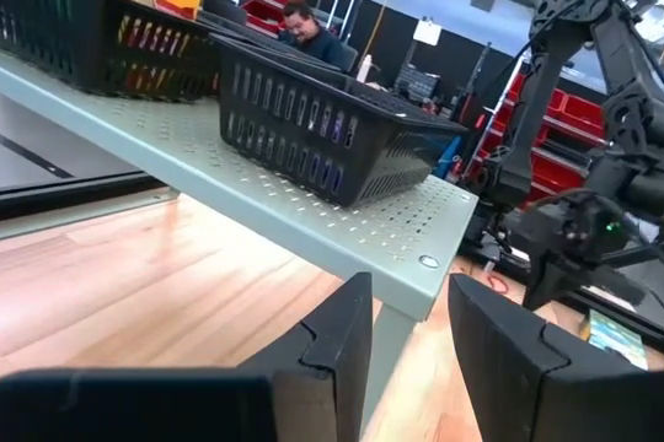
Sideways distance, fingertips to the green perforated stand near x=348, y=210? I'd say 1.0in left.
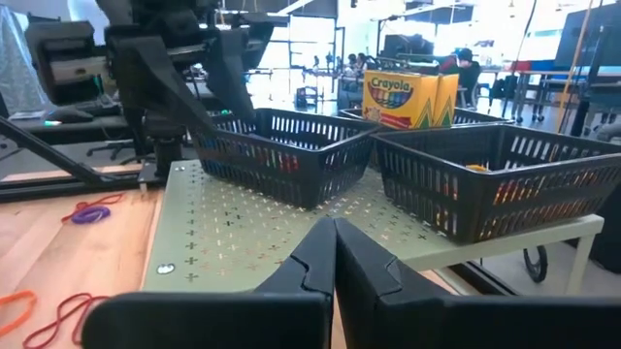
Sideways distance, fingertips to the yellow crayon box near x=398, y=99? I'd say 3.1in right.
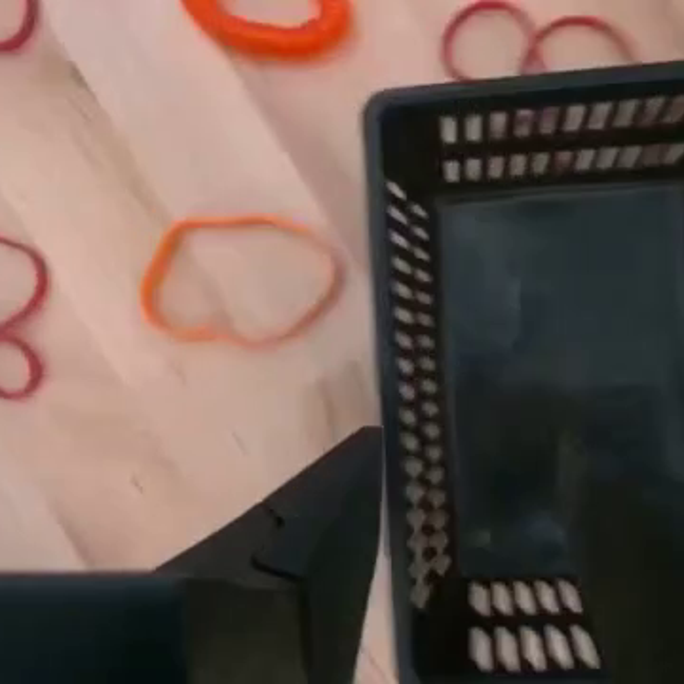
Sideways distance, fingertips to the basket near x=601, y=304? I'd say 1.9in right.
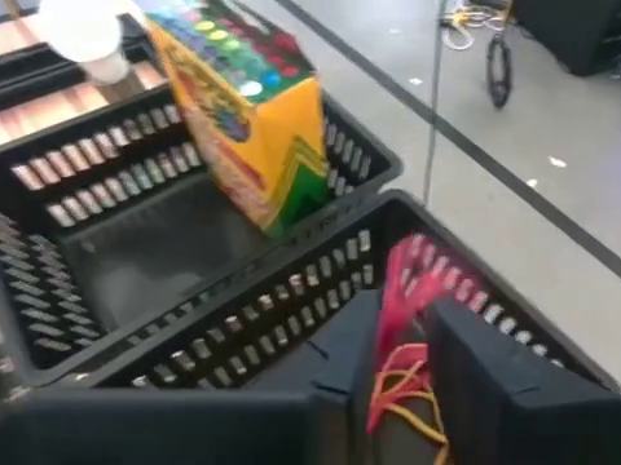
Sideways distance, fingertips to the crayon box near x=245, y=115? I'd say 2.1in left.
